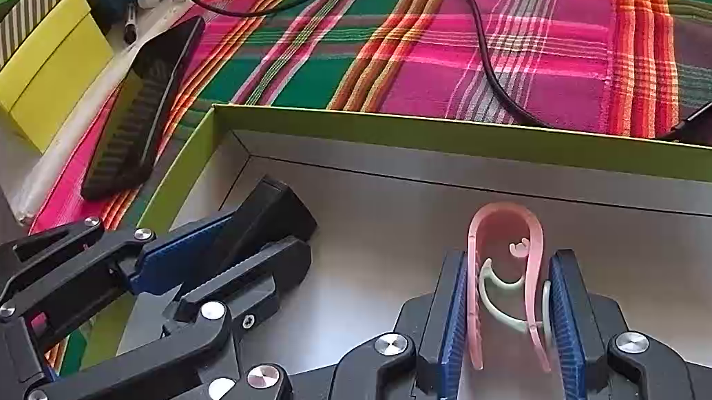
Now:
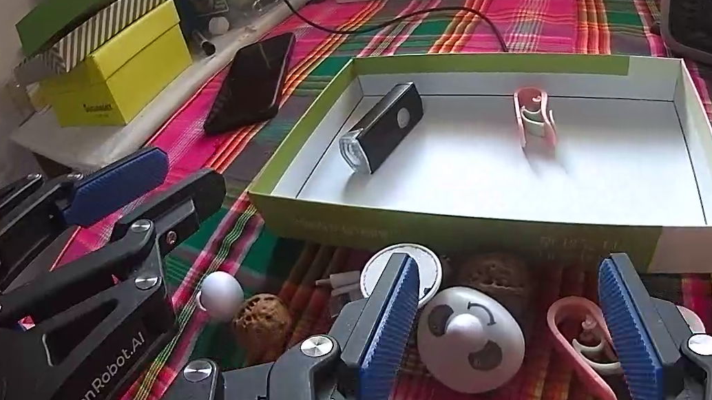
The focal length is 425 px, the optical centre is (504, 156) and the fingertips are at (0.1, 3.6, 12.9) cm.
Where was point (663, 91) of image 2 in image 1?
out of view
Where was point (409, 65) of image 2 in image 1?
[301, 123]
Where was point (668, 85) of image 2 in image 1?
out of view
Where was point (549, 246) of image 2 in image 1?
out of view
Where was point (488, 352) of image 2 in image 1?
out of view
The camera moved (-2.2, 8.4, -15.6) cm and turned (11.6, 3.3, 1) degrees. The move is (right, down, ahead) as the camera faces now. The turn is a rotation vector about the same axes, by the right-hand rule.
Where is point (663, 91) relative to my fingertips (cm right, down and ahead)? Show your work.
Match in image 1: out of view, so can't triangulate
Depth by eye ≈ 28.0 cm
Right of the camera ≈ 11.1 cm
Down from the camera ≈ -4.6 cm
Offset = (right, down, depth) - fingertips = (11.1, -4.6, 28.0) - (0.1, 3.6, 12.9) = (11.0, -8.2, 15.1) cm
Is that point where the fingertips would close? no
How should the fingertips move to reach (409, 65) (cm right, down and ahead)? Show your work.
Match in image 1: (301, 123)
Lens distortion: large, but it has little effect on this depth
With the camera's turn undone = (301, 123) rotated by (-11.6, -3.3, -1) degrees = (269, 214)
Shift in y = 214 - 65 = 149 px
Pixels from centre = 214 - 156 = 58 px
Depth = (focal length × move down - pixels from centre × move ahead) / shift = (425 × 8.4 - 58 × (-15.6)) / 149 = (3570 - (-904.8)) / 149 = 4474.8 / 149 = 30.0 cm
Right of the camera ≈ -7.0 cm
Down from the camera ≈ -6.7 cm
Offset = (right, down, depth) - fingertips = (-7.0, -6.7, 30.0) - (0.1, 3.6, 12.9) = (-7.1, -10.3, 17.1) cm
Is that point where the fingertips would close? no
